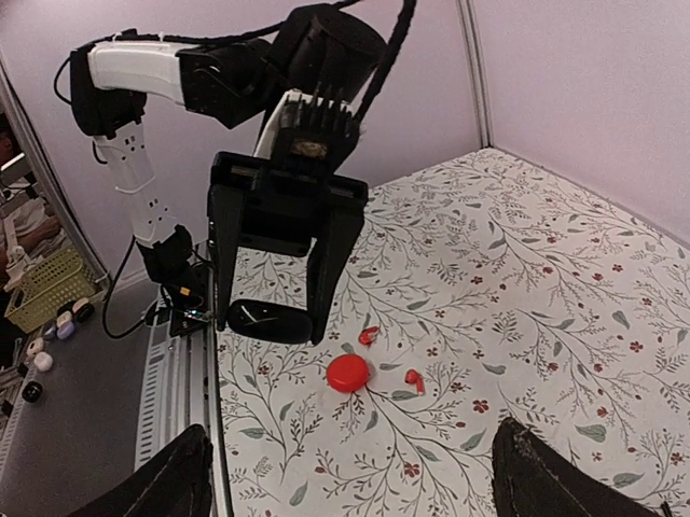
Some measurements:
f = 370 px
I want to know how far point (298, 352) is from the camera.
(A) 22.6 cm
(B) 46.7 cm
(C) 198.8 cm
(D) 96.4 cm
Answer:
B
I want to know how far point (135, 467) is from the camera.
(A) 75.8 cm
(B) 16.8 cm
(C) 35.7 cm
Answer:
C
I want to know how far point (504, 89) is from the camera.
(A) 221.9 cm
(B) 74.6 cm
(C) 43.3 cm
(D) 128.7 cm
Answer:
B
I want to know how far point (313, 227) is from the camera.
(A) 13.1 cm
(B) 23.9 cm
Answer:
B
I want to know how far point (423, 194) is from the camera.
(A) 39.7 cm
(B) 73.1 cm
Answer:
B
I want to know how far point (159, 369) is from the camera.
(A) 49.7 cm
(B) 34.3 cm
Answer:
A
